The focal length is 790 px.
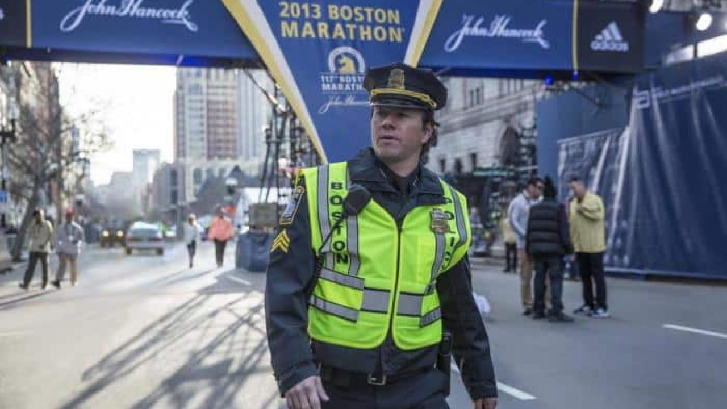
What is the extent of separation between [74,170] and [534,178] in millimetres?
53181

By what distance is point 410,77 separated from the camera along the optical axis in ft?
8.86

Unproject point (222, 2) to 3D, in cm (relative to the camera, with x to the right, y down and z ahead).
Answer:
(-231, -330, 1298)

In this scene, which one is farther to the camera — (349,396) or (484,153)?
(484,153)

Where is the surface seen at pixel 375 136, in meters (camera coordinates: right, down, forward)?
(0.04, -0.23, 2.70)

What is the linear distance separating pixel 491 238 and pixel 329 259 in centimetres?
2446

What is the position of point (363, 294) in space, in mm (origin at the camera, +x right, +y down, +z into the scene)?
(-1, 287, 2531)

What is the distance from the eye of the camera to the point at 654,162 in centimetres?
1575

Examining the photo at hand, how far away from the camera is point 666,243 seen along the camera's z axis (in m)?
15.3

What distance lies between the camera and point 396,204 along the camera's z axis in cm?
261

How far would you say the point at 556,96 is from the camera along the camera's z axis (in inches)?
765

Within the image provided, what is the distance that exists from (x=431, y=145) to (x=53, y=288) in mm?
15667

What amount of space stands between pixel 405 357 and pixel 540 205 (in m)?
8.54

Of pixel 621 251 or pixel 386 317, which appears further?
pixel 621 251

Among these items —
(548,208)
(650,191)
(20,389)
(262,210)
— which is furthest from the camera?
(262,210)

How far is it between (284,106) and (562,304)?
1486 centimetres

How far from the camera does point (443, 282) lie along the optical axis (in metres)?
2.84

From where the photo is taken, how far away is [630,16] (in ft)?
51.3

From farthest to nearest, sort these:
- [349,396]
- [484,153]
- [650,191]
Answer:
[484,153] → [650,191] → [349,396]

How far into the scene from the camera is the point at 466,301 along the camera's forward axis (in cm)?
287

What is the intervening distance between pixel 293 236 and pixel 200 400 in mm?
4216

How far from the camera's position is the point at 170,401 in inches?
248

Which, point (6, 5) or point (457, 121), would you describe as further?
point (457, 121)
